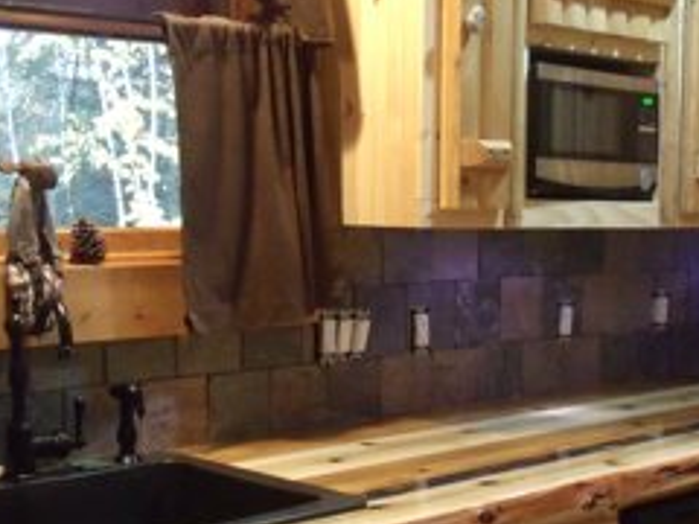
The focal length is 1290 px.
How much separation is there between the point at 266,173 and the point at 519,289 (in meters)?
0.97

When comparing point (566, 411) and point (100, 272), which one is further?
point (566, 411)

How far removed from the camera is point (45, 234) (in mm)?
2246

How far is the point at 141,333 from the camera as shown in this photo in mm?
2445

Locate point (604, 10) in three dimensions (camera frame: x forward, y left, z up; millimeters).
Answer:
(2825, -564, 557)

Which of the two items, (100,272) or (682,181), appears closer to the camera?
(100,272)

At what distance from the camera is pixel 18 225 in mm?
2232

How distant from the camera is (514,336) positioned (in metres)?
3.26

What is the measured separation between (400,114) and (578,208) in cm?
50

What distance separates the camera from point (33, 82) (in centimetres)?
244

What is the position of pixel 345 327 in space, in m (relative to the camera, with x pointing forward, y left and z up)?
(2.79, 0.01, -0.14)

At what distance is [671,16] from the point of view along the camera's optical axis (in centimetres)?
298

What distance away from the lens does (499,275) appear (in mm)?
3211

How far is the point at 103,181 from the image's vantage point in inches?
99.5

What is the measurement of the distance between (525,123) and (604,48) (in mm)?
308

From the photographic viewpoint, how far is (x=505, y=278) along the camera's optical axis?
323cm

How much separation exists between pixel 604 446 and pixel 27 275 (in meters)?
1.20

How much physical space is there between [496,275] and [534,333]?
0.22 metres

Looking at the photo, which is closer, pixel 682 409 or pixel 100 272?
pixel 100 272

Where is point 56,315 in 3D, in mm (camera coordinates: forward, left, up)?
(2199, 492, -91)

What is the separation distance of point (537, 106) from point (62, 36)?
97 centimetres
